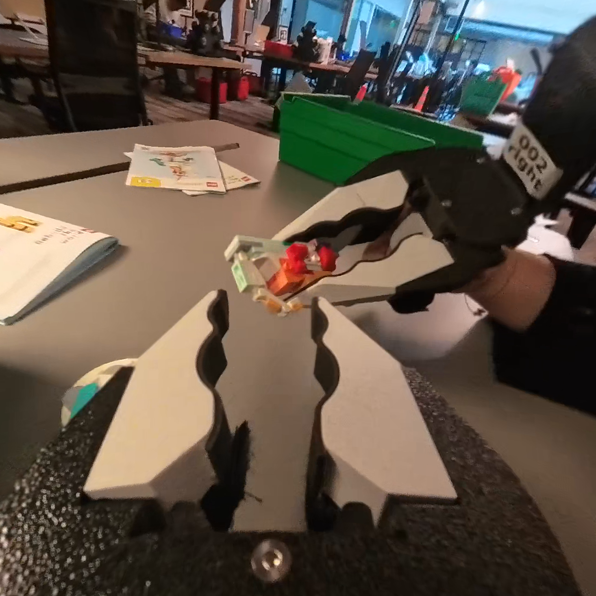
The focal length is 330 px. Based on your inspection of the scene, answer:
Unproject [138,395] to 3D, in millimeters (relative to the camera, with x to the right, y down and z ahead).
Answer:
(-41, 25, 78)

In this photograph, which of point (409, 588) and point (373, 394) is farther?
point (373, 394)

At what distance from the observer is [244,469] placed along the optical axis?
161mm

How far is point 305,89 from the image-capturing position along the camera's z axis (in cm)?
407.6

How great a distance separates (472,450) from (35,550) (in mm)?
85

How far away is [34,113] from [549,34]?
6.653 metres

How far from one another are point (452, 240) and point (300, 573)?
0.691 ft

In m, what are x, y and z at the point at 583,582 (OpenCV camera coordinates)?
(0.137, 0.139, 0.158)

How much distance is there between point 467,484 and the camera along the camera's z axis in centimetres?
6.4

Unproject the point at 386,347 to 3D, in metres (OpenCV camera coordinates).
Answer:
(0.070, 0.043, 0.270)

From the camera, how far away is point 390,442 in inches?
2.80

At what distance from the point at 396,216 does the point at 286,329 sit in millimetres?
111

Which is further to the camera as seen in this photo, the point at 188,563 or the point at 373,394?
the point at 373,394

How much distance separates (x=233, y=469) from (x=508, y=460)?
0.171 m

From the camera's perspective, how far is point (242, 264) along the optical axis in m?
0.176

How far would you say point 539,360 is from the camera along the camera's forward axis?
278 millimetres

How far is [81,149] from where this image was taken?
0.483m

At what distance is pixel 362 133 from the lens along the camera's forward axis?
0.520 m

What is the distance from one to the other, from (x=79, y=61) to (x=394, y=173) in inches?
83.95

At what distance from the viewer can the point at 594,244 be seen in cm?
338.7
